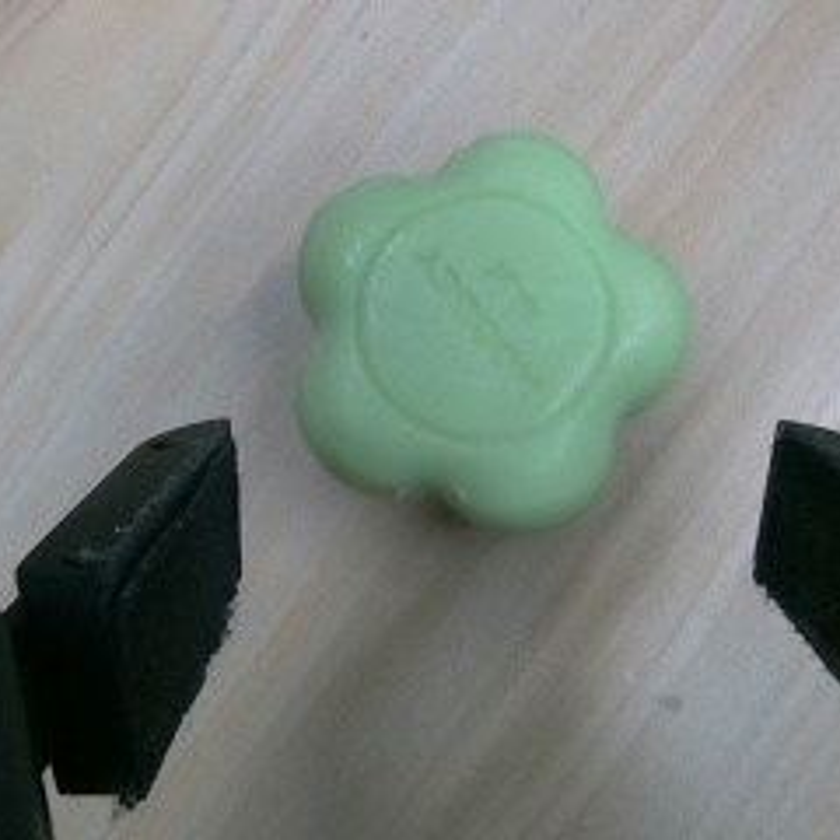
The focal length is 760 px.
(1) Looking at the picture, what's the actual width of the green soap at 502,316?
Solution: About 5.7 centimeters.
